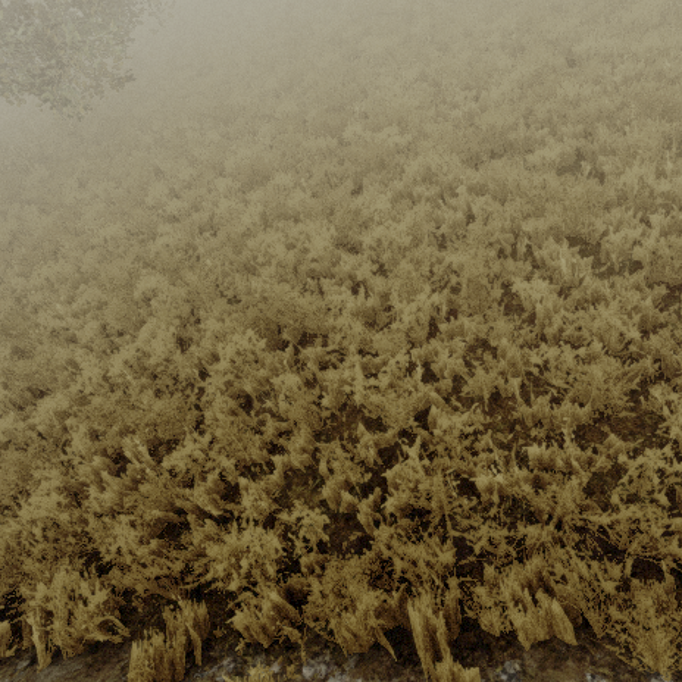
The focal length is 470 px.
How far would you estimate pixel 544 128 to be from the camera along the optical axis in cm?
711

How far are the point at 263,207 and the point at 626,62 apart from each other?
20.6 feet

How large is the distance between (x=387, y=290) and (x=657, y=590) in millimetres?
3981

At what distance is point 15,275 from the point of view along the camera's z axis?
9904 mm

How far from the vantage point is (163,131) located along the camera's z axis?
495 inches

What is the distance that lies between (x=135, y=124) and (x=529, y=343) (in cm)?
1372

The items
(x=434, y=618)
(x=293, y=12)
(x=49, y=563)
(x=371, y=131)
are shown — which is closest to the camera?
(x=434, y=618)

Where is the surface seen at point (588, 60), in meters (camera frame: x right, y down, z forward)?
(4.51, -5.11, 8.52)

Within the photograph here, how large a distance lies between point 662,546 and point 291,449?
310cm

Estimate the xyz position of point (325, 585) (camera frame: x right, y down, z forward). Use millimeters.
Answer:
(-111, 1733, 3364)

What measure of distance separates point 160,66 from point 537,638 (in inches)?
876

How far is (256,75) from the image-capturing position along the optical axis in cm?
1387

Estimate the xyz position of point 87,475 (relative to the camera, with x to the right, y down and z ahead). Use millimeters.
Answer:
(-2840, 1499, 5277)

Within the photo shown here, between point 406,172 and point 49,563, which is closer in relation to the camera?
point 49,563

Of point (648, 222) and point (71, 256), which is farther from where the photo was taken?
point (71, 256)

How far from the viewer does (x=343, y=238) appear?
714 centimetres

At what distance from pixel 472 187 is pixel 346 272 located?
2389 mm

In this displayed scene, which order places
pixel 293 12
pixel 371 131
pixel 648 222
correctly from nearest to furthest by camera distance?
pixel 648 222
pixel 371 131
pixel 293 12

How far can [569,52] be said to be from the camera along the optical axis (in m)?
9.02

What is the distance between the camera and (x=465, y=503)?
147 inches

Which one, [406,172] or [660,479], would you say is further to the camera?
[406,172]

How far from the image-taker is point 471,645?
333 cm

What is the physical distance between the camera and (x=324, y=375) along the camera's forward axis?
520cm
